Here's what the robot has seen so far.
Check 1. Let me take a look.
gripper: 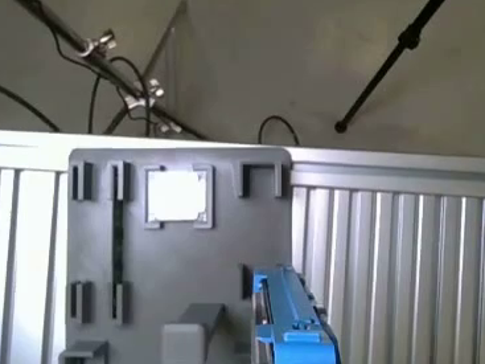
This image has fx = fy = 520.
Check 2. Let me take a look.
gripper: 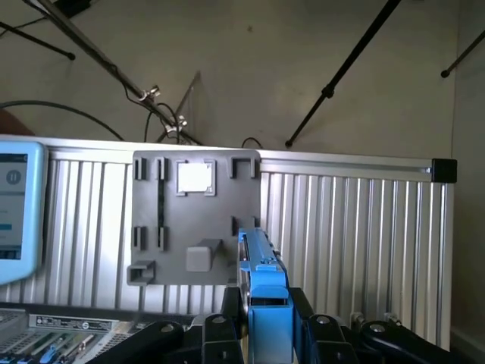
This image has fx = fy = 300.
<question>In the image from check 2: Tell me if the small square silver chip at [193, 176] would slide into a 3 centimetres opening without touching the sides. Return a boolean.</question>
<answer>false</answer>
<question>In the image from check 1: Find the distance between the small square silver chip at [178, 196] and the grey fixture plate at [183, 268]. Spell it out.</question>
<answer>seven centimetres</answer>
